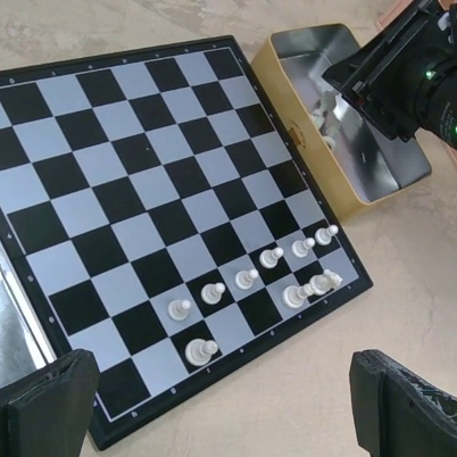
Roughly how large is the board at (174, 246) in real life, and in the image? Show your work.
True size ≈ 28.0 cm
Opposite edges: (79, 59), (236, 368)
Size in the image = sqrt((236 - 79)^2 + (368 - 59)^2) = 347 px
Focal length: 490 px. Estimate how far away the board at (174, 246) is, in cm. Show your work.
Distance = focal length * true size / size in the image = 490 * 28.0 / 347 = 39.5 cm
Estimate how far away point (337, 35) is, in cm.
51.8
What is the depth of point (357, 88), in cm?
40.9
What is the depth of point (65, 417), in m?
0.120
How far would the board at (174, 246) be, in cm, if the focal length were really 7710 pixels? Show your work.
Distance = focal length * true size / size in the image = 7710 * 28.0 / 347 = 622.1 cm
